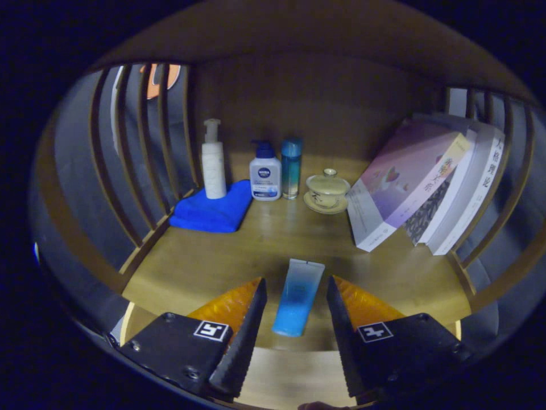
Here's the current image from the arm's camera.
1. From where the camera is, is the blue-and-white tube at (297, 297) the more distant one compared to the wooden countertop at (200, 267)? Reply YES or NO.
NO.
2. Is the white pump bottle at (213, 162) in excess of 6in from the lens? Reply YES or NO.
YES.
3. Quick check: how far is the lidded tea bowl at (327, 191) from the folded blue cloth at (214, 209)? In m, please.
roughly 0.199m
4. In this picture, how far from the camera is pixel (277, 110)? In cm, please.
Approximately 29.7cm.
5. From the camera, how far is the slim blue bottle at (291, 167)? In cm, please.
It's 34.1cm away.
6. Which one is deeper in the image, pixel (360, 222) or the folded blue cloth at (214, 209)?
The folded blue cloth at (214, 209) is farther.
